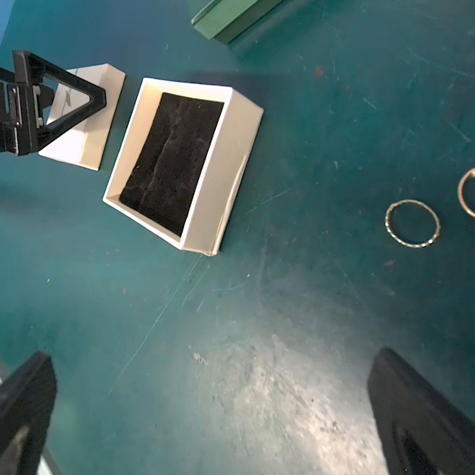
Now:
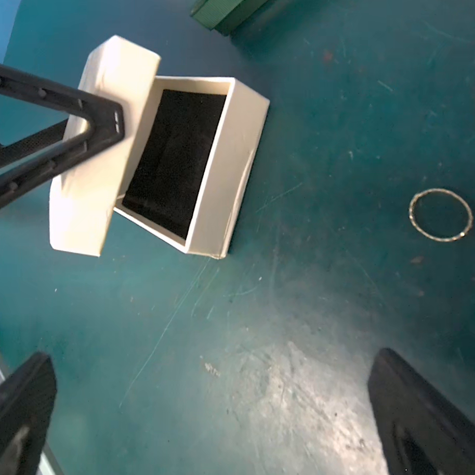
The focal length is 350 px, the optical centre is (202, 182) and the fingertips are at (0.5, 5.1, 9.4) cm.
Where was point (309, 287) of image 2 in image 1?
[293, 284]
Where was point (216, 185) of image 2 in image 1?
[211, 186]
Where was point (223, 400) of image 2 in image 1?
[209, 387]
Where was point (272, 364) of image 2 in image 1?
[256, 354]
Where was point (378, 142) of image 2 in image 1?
[361, 154]
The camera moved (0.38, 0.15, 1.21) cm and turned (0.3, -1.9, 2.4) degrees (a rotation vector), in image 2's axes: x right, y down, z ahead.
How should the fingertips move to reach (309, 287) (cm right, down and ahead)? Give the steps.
In image 1: (293, 284)
Lens distortion: small
With the camera's turn undone = (293, 284) rotated by (-0.3, 1.9, -2.4) degrees = (310, 283)
Parallax in y = 283 - 287 = -4 px, too small to triangulate
Depth by eye: about 15.8 cm
Right of the camera: about 4.9 cm
Down from the camera: about 4.4 cm
Offset = (right, down, depth) - fingertips = (4.9, 4.4, 15.8) - (0.5, 5.1, 9.4) = (4.4, -0.7, 6.4) cm
Would closing now pinch that exact spot? no
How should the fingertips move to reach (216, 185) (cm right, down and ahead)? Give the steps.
In image 1: (211, 186)
Lens distortion: small
With the camera's turn undone = (211, 186) rotated by (-0.3, 1.9, -2.4) degrees = (223, 187)
Parallax in x = 223 - 216 = 7 px, too small to triangulate
Depth by eye: about 17.9 cm
Right of the camera = (x - centre x) * depth / focal length = (216 - 202) * 17.9 / 350 = 0.7 cm
Down from the camera = (y - centre y) * depth / focal length = (185 - 182) * 17.9 / 350 = 0.2 cm
Offset = (right, down, depth) - fingertips = (0.7, 0.2, 17.9) - (0.5, 5.1, 9.4) = (0.2, -4.9, 8.5) cm
Would closing now pinch that exact spot? no
